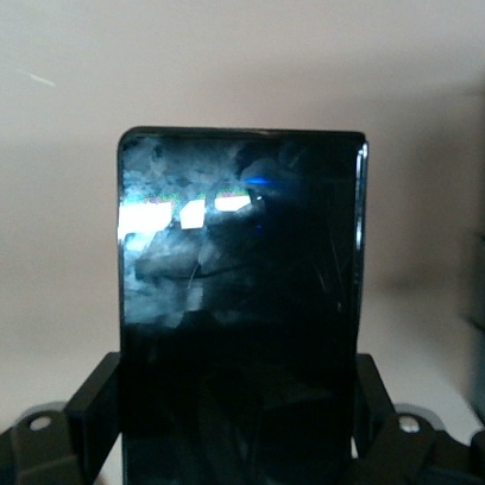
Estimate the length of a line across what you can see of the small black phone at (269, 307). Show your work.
True span ≈ 7.6 cm
Endpoints: (120, 307), (359, 307)
Span in pixels = 359 - 120 = 239 px
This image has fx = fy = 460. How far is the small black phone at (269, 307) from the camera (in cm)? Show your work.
Depth = focal length · true span / span in pixels = 460 · 7.6 / 239 = 14.6 cm
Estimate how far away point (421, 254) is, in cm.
38.9
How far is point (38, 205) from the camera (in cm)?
33.4
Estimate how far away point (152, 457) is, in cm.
14.6
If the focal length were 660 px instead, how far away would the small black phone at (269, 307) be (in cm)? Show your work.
Depth = focal length · true span / span in pixels = 660 · 7.6 / 239 = 21.0 cm
